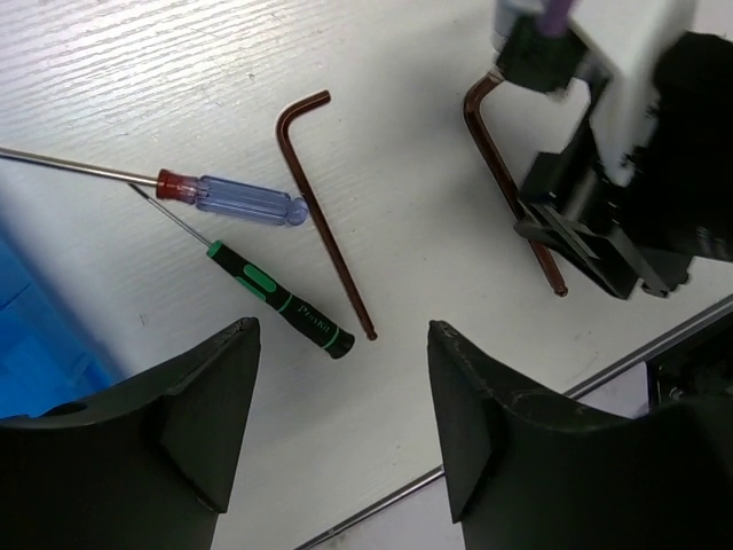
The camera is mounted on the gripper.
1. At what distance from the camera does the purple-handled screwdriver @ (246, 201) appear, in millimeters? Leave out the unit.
226
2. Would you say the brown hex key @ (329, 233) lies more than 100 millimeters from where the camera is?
yes
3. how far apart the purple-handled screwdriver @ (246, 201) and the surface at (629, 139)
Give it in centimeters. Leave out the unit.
16.6
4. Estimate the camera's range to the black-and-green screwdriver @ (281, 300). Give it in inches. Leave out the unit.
9.8
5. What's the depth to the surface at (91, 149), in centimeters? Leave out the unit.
20.9
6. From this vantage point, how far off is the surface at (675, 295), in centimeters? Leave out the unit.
36.3
